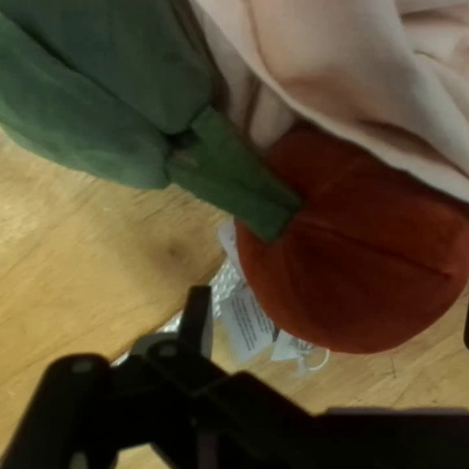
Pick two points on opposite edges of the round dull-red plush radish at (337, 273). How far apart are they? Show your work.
Actual span ≈ 6.0 cm
Endpoints: (302, 339), (393, 169)
Span in pixels = sqrt((393 - 302)^2 + (339 - 169)^2) = 193 px
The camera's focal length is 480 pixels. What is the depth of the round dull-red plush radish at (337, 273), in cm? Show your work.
Depth = focal length * actual span / span in pixels = 480 * 6.0 / 193 = 14.9 cm
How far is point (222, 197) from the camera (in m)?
0.147
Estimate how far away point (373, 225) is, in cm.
13.9
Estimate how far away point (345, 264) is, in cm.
14.0
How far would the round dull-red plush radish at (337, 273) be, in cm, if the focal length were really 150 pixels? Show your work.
Depth = focal length * actual span / span in pixels = 150 * 6.0 / 193 = 4.7 cm
